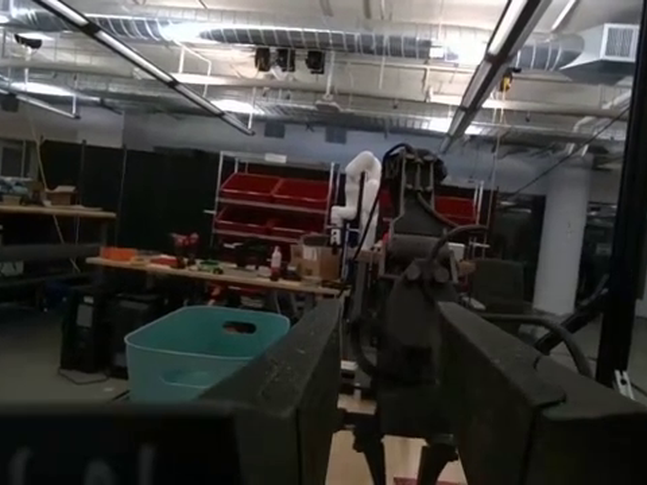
distance camera the surface at [237, 185]
I need it in metres. No need to be exact. Leave out the unit.
Answer:
3.6
Which is nearer to us in this shot, the surface at [562, 128] or the surface at [624, 38]?
Answer:
surface at [624, 38]
Please report the distance between the lens and the surface at [291, 216]. I need it in metres. No need to be exact. Leave out the unit.
Answer:
3.5
Camera-to-surface at [259, 214] range (metres)? No need to be exact. Leave out the unit.
Answer:
3.6
